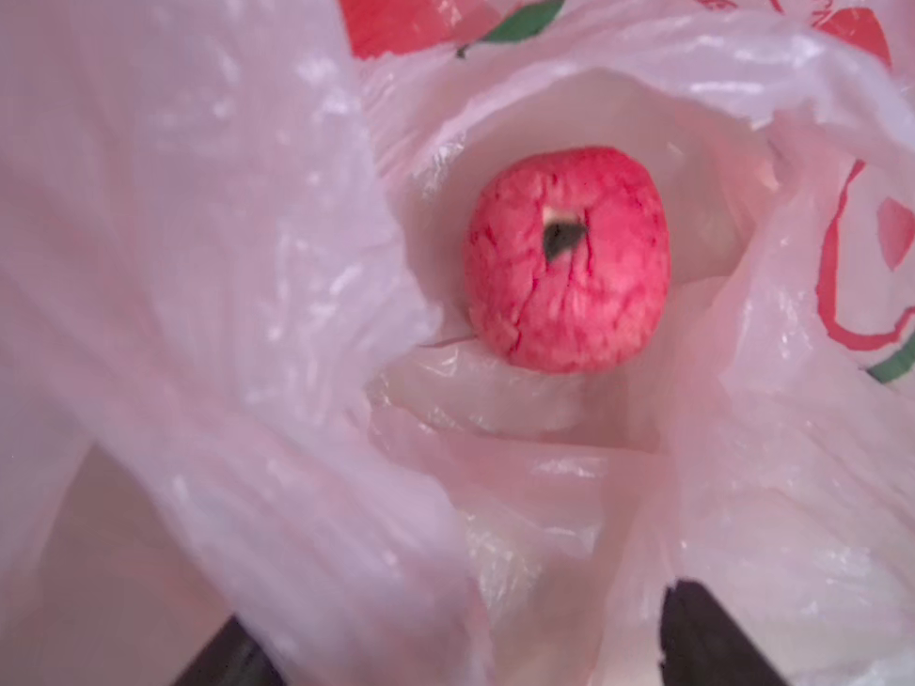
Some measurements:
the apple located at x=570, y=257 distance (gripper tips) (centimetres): 9.3
